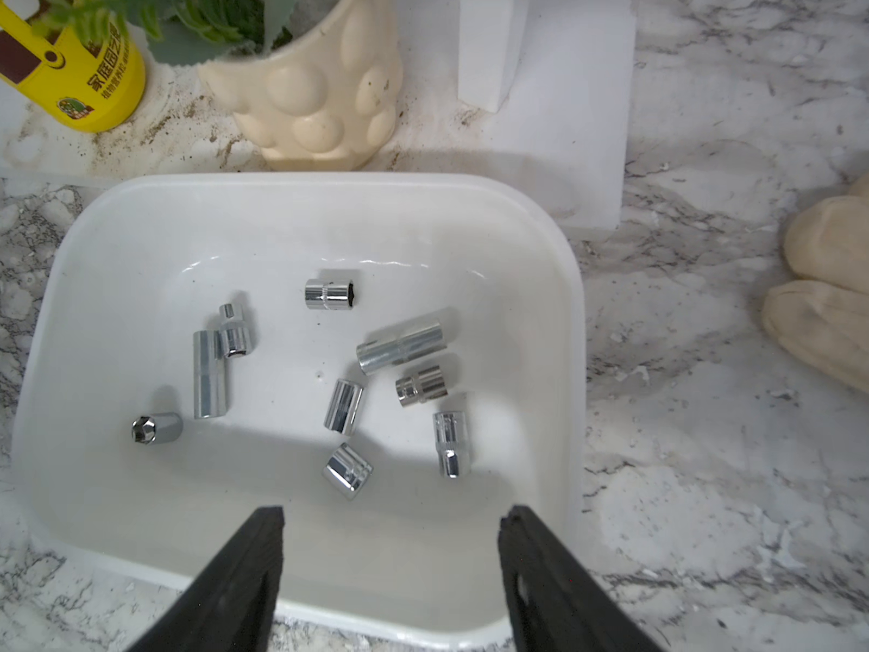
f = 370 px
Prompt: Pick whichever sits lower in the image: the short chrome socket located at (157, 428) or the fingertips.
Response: the fingertips

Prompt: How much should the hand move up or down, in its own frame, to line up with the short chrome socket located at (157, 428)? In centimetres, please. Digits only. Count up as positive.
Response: -5.5

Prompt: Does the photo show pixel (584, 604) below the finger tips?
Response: yes

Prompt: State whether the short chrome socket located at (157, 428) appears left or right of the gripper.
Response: left

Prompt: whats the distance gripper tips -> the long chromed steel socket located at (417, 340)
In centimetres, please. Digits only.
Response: 11.8

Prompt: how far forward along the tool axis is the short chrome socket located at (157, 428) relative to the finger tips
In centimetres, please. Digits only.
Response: 9.8

